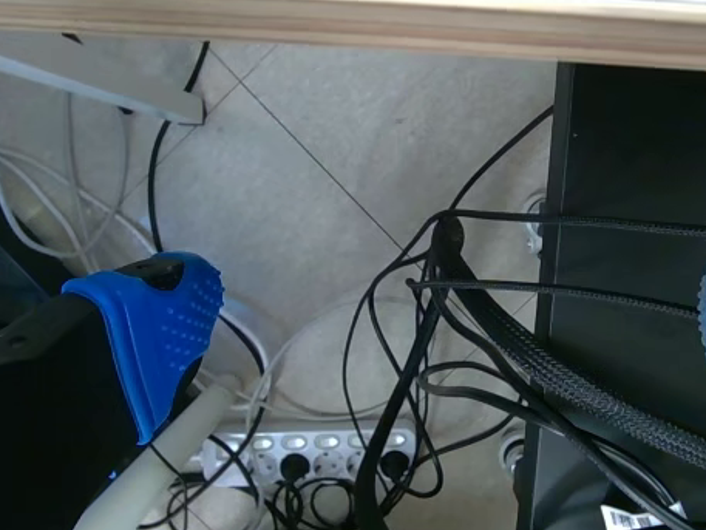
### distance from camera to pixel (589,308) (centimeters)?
27.5 cm

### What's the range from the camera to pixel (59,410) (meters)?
0.080 m

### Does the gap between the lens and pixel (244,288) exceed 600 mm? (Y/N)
Y

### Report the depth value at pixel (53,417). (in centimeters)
7.9 cm

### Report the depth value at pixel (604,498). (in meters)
0.286 m

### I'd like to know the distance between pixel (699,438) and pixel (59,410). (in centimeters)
25.5 cm

